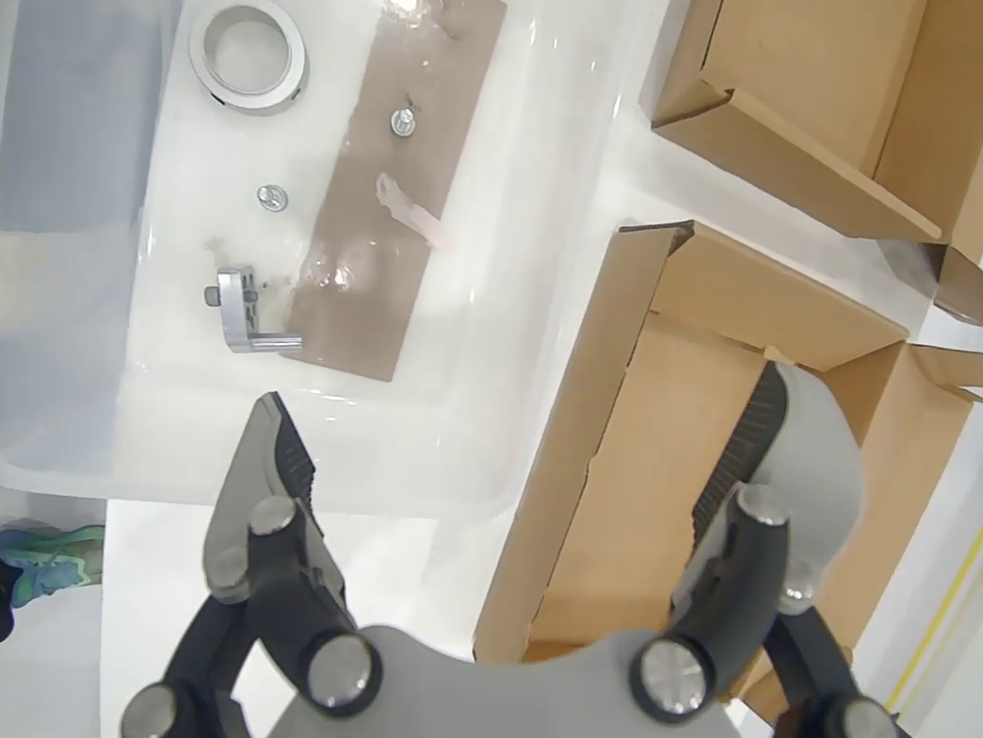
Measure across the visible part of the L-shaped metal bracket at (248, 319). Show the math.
True size ~ 4.4 cm
Edge pixels: (216, 274), (271, 352)
Size in the image = sqrt((271 - 216)**2 + (352 - 274)**2) = 95 px
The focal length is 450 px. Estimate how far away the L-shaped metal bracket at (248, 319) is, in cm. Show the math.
Distance from the camera = focal length * true size / size in the image = 450 * 4.4 / 95 = 20.8 cm
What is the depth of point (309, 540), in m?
0.08
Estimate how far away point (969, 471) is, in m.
1.85
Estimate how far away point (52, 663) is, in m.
0.90
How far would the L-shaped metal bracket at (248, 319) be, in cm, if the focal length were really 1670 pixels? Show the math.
Distance from the camera = focal length * true size / size in the image = 1670 * 4.4 / 95 = 77.3 cm
